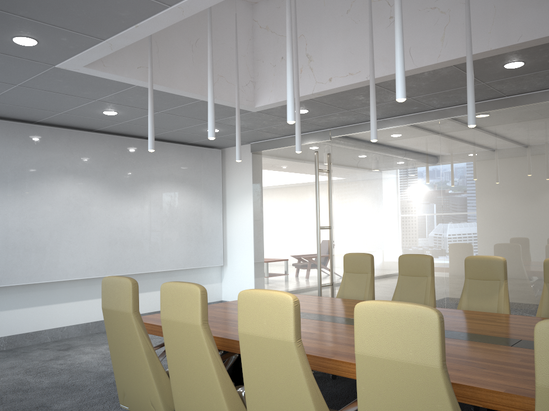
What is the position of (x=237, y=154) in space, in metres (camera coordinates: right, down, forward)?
(-0.48, -0.65, 6.45)

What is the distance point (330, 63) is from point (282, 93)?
0.83 metres

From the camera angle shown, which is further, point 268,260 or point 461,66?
point 268,260

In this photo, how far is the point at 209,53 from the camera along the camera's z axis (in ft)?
15.9

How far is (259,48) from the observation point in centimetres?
714

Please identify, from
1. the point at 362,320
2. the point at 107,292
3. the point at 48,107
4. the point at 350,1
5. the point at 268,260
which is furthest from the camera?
the point at 268,260

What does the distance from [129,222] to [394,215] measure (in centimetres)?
464

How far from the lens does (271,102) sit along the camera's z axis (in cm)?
698

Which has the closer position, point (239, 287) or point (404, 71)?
point (404, 71)

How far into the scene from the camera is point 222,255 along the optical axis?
10.6 metres

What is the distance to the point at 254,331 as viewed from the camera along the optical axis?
9.39 ft

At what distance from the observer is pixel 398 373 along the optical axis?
7.46 feet

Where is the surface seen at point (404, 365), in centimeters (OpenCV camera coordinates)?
(59, 72, 224)

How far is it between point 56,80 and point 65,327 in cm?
434

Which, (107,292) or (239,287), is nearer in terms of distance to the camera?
(107,292)

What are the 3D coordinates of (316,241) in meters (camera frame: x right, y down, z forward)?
(0.76, 0.66, 9.12)

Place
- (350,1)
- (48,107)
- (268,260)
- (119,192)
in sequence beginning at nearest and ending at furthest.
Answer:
(350,1)
(48,107)
(119,192)
(268,260)

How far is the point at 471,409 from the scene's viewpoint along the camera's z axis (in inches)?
186

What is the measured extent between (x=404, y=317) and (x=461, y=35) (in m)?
3.97

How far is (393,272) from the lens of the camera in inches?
317

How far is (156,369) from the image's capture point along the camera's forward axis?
3.78m

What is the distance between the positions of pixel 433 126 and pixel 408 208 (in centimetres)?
133

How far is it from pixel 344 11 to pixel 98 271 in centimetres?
571
